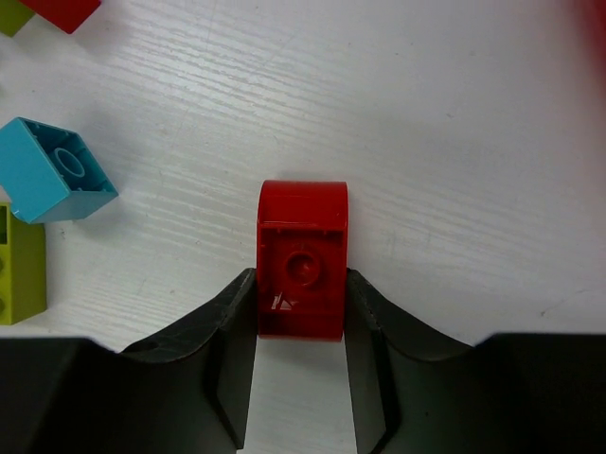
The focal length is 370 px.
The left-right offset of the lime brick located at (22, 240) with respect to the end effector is 4.3 inches to the left.
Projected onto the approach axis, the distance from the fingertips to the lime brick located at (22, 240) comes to 0.3 inches.
